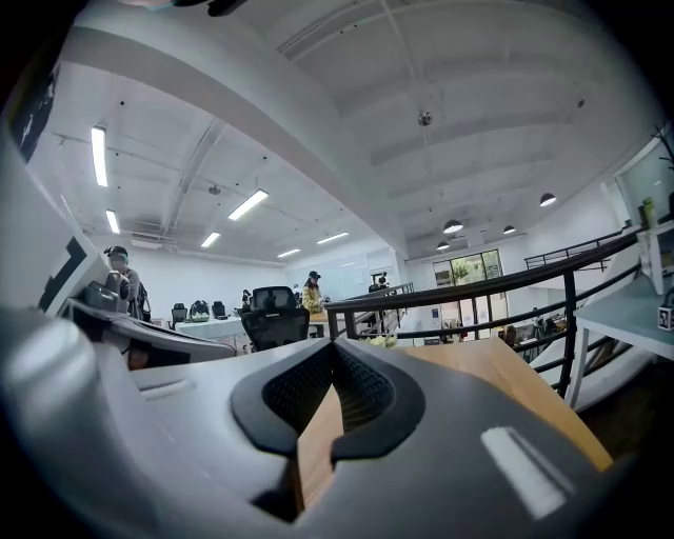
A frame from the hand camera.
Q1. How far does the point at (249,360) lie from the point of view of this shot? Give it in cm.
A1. The z-distance from the camera to the point at (249,360) is 6.5 centimeters.

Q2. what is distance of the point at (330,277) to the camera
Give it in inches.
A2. Along the camera's viewing axis, the point at (330,277) is 254.8 inches out.

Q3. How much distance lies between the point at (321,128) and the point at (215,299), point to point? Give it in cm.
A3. The actual distance between the point at (321,128) and the point at (215,299) is close to 656.5 centimeters.

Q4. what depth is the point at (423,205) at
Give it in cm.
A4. The point at (423,205) lies at roughly 503.8 centimeters from the camera.

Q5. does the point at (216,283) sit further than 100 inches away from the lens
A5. Yep

